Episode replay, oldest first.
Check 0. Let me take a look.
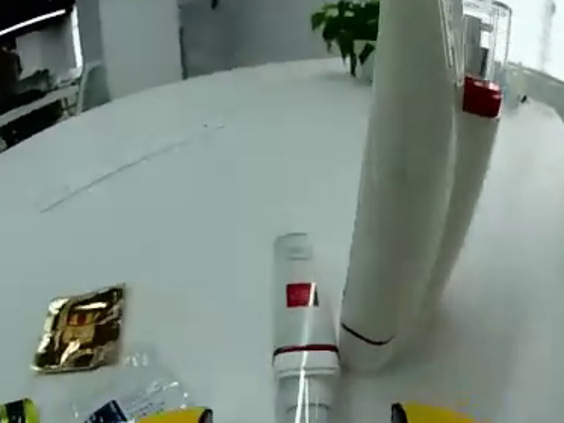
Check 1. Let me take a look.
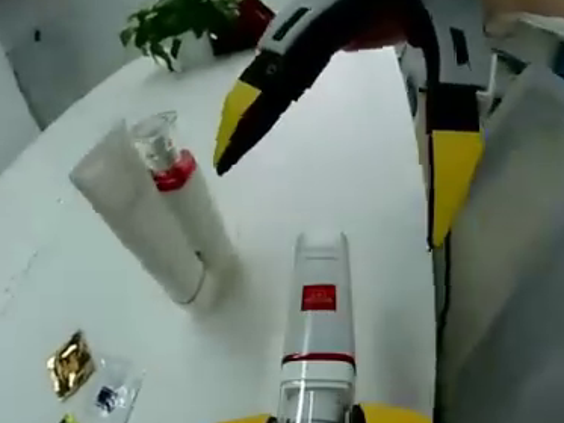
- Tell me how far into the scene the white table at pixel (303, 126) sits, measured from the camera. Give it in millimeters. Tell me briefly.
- Approximately 505 millimetres.
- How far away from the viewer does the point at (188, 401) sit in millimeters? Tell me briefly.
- Estimated at 227 millimetres.
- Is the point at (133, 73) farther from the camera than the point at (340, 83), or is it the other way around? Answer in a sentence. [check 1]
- The more distant is the point at (133, 73).
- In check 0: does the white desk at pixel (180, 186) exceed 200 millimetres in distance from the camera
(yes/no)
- yes
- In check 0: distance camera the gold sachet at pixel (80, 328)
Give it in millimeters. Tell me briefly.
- 161 millimetres.
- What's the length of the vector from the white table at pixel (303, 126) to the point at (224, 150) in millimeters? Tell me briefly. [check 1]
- Looks like 366 millimetres.
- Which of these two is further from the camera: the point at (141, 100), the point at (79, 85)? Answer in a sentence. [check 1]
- The point at (79, 85) is further away.
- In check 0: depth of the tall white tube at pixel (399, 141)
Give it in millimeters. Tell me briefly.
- 74 millimetres.
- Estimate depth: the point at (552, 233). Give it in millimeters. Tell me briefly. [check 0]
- 234 millimetres, roughly.
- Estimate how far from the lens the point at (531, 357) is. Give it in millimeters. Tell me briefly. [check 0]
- 130 millimetres.
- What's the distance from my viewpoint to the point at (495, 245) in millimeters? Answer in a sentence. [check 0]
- Its depth is about 220 millimetres.
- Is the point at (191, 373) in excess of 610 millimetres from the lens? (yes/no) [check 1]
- no
